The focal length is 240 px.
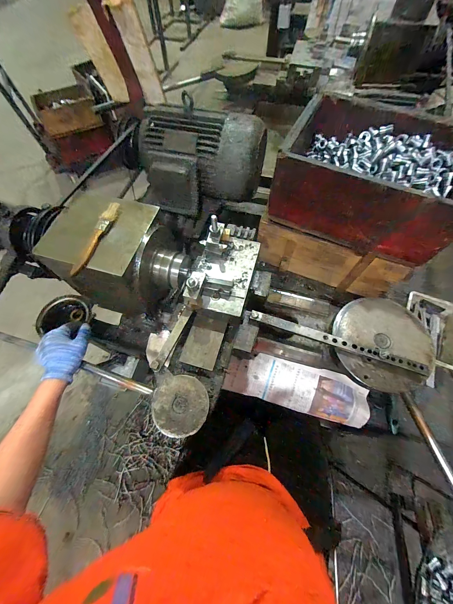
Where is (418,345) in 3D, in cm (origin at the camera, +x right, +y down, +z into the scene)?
(37.4, 8.7, 47.1)

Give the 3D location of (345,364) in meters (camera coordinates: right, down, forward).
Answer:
(0.226, 0.120, 0.459)

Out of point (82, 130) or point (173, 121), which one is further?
point (82, 130)

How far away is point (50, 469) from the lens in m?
1.069

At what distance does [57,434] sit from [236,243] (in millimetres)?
1287

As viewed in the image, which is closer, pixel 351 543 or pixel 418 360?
pixel 418 360

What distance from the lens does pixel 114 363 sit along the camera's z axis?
2.141 feet

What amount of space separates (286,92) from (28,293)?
3.694 ft

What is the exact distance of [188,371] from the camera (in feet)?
1.487

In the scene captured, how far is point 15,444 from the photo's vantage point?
354 mm

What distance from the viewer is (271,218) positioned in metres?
0.585

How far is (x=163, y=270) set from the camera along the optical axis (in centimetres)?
43.2

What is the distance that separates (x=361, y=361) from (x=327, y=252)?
0.272 m

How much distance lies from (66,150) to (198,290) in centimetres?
138.7

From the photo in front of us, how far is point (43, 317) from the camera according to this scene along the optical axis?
0.611 m

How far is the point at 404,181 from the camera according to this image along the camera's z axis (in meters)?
0.498

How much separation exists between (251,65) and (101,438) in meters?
1.795

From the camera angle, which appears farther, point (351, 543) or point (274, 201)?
point (351, 543)

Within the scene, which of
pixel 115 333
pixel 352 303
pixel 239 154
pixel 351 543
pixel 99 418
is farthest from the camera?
pixel 99 418

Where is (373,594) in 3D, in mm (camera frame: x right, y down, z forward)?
(557, 1107, 879)

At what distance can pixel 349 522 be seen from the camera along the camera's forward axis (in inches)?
39.48

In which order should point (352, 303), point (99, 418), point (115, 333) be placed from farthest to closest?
1. point (99, 418)
2. point (115, 333)
3. point (352, 303)

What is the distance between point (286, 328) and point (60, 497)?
1.312 m
